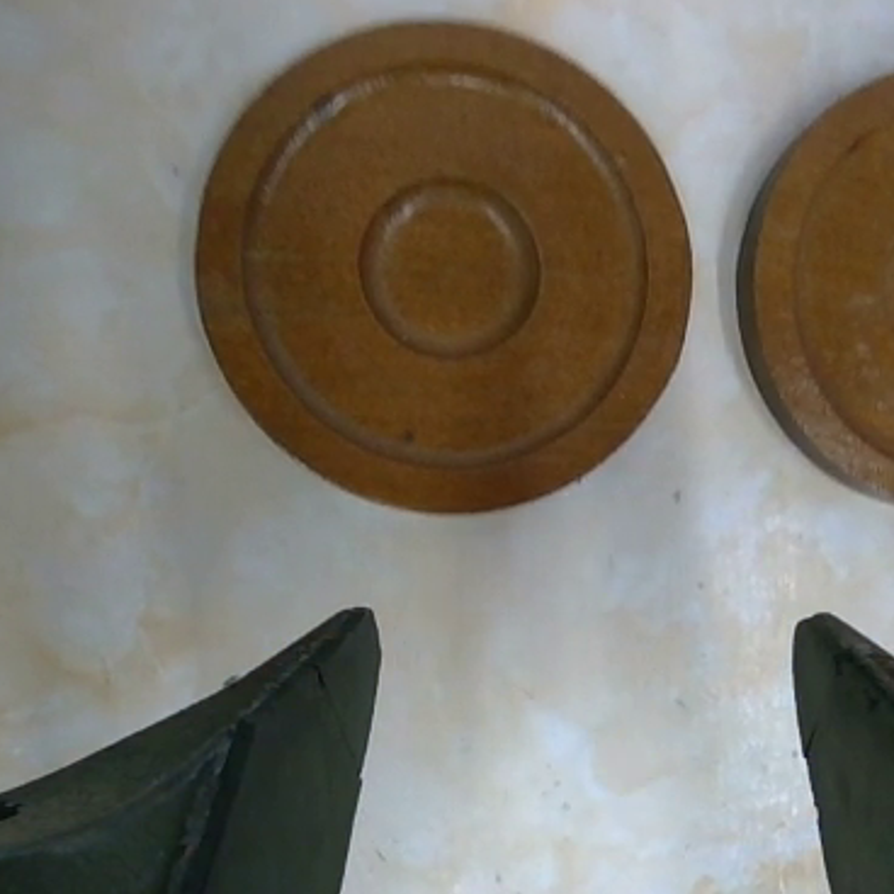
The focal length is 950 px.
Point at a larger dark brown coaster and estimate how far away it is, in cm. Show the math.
Location: (448, 266)
Opposite edges: (197, 268), (688, 268)
Apparent size = 688 - 197 = 491 px
Physical size ≈ 10.8 cm
Depth = focal length · physical size / apparent size = 950 · 10.8 / 491 = 20.9 cm
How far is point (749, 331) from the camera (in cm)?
23.0
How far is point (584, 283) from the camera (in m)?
0.218
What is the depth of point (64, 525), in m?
0.207
